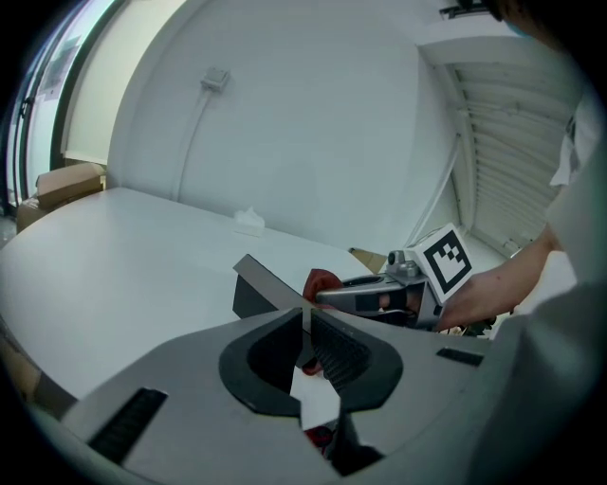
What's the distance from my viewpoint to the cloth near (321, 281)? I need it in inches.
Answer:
approximately 7 in
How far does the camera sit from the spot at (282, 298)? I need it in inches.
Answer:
approximately 6 in
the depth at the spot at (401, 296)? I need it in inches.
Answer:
approximately 5 in
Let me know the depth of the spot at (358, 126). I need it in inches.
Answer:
approximately 23 in
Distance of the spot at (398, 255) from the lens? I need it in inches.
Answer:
approximately 7 in
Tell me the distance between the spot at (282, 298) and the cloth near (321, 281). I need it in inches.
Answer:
approximately 2 in
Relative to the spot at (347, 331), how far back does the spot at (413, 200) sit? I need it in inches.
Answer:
approximately 40 in
